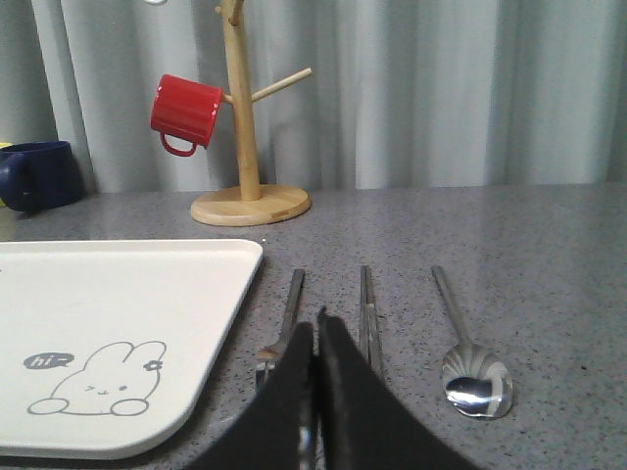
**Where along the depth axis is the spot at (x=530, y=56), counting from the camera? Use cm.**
It's 61.3 centimetres away.

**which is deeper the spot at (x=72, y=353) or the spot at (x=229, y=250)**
The spot at (x=229, y=250) is further away.

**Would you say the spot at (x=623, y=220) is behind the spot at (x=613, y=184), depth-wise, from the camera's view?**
No.

